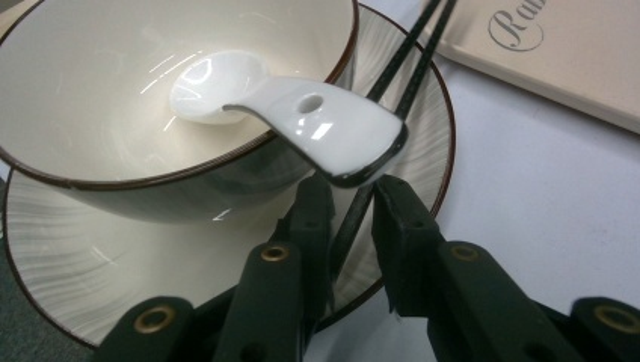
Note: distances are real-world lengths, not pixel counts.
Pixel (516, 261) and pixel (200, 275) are 124 mm apart.
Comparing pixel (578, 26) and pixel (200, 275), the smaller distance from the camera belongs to pixel (200, 275).
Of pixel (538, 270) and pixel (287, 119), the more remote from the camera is pixel (538, 270).
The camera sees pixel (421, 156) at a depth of 133 mm.
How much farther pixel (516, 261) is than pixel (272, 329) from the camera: 76 mm.
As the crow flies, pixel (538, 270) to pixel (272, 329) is 118 mm.
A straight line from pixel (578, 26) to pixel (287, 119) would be 208 mm long.
